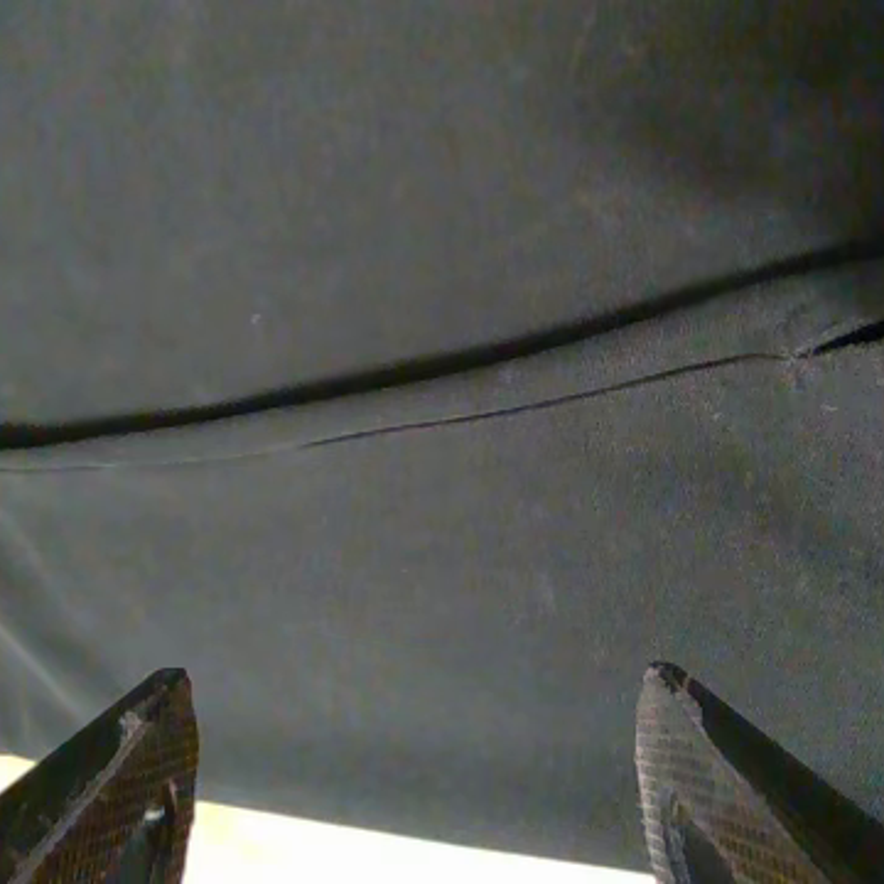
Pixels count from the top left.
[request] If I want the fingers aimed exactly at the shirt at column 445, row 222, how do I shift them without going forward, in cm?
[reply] right by 0.8 centimeters, up by 3.7 centimeters
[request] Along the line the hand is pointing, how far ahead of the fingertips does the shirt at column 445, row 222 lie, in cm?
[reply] roughly 13.5 centimeters
